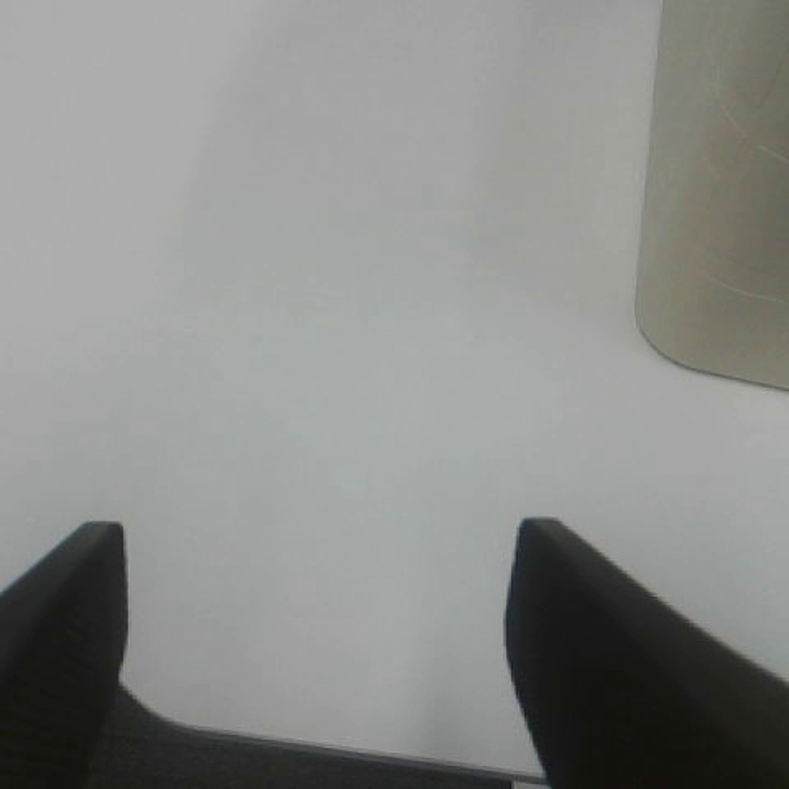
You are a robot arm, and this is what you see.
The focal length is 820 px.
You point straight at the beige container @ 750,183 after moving 0.156 meters right and 0.028 meters up.
